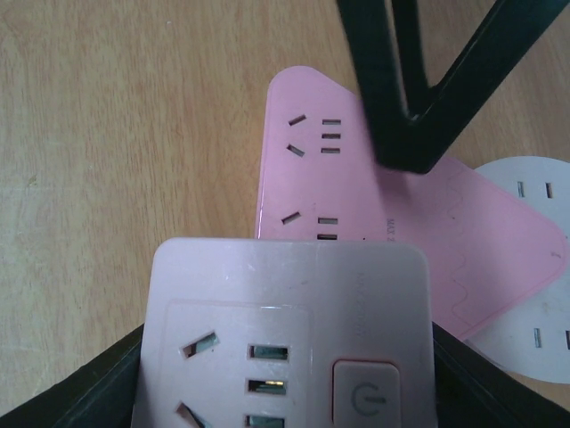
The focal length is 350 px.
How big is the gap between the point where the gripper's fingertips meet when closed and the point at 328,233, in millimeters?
48

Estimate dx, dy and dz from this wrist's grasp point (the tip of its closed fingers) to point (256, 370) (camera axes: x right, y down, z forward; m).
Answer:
(-0.006, -0.004, -0.031)

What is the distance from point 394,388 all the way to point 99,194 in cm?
13.8

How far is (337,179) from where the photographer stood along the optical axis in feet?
0.450

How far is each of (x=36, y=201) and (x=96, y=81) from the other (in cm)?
6.0

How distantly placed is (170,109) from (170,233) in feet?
0.196

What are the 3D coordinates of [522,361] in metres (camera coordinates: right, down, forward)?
(0.098, 0.061, 0.142)

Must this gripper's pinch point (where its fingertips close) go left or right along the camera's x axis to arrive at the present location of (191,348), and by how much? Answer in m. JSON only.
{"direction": "left", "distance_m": 0.018}

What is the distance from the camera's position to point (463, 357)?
67 millimetres

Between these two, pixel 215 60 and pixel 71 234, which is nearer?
pixel 71 234

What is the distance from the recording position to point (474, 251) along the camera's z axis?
125 millimetres

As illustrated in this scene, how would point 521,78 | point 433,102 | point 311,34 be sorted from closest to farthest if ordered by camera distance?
point 433,102 → point 311,34 → point 521,78

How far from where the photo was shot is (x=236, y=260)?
7.2cm

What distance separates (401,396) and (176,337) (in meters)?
0.043

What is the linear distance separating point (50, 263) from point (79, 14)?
11.7 cm

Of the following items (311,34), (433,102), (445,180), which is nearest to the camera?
(433,102)

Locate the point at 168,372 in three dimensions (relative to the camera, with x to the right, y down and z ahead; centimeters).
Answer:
(-2.2, 3.2, 6.9)

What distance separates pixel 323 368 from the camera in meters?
0.063

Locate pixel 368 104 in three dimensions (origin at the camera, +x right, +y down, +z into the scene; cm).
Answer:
(2.3, -2.8, 9.2)

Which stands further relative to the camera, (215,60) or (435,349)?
(215,60)

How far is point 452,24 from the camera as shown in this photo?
0.228 m

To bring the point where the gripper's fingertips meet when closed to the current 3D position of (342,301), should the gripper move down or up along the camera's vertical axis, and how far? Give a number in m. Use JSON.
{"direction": "up", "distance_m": 0.017}

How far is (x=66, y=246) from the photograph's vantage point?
0.143m

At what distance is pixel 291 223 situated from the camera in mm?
134

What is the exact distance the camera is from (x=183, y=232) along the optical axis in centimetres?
15.6

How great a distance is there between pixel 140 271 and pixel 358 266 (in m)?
0.110

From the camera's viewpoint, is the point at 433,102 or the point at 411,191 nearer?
the point at 433,102
